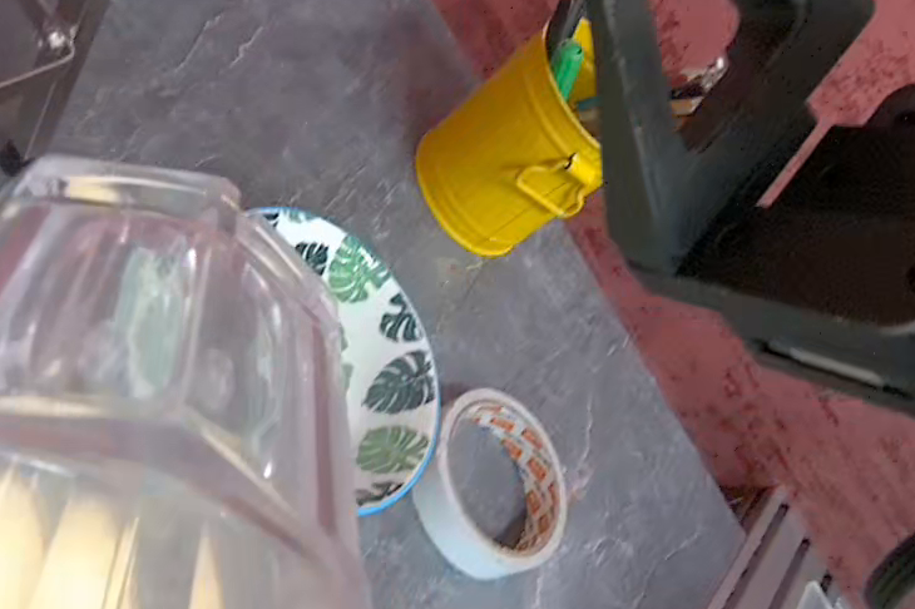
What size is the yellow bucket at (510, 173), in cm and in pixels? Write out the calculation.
Actual span ≈ 8.6 cm
Edge pixels: (470, 94), (543, 225)
Span in pixels = √((543 − 470)² + (225 − 94)²) = 150 px
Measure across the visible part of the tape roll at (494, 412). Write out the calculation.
Actual span ≈ 9.8 cm
Edge pixels: (463, 571), (531, 412)
Span in pixels = √((531 − 463)² + (571 − 412)²) = 173 px
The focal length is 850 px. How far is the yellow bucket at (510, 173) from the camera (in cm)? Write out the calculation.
Depth = focal length × actual span / span in pixels = 850 × 8.6 / 150 = 48.7 cm
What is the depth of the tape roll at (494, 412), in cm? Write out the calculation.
Depth = focal length × actual span / span in pixels = 850 × 9.8 / 173 = 48.2 cm
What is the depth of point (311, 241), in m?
0.370
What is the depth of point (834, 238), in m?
0.149
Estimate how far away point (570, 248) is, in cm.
62.0
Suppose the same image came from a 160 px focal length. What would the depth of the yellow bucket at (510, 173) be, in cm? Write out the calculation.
Depth = focal length × actual span / span in pixels = 160 × 8.6 / 150 = 9.2 cm
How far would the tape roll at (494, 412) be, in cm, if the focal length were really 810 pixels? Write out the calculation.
Depth = focal length × actual span / span in pixels = 810 × 9.8 / 173 = 45.9 cm
